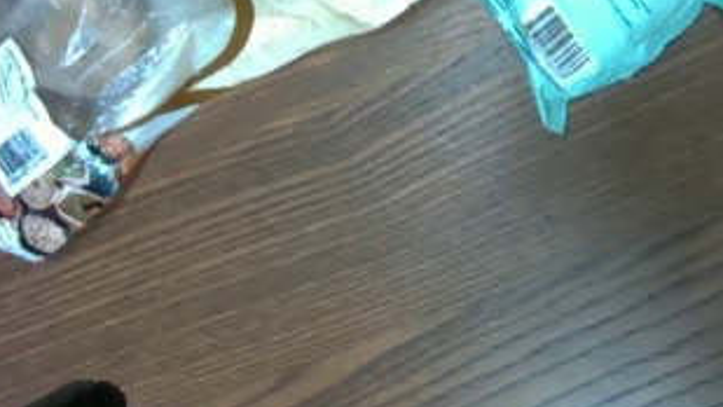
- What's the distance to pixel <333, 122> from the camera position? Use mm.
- That's 299mm.
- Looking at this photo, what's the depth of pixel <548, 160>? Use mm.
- Somewhere near 277mm.
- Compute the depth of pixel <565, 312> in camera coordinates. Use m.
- About 0.290m from the camera.
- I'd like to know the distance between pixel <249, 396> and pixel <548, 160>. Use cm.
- Around 16.3cm, point to point.
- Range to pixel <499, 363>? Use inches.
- Depth: 11.9in.
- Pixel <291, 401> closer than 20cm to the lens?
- no
